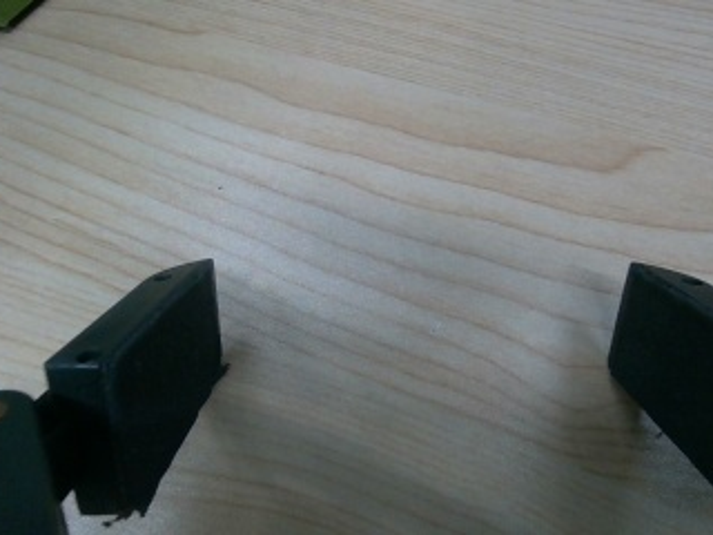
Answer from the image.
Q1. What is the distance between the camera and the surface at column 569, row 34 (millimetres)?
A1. 146

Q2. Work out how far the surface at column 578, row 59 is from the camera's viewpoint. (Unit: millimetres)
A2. 141

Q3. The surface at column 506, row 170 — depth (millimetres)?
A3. 123

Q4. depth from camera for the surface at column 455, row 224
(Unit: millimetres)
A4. 116

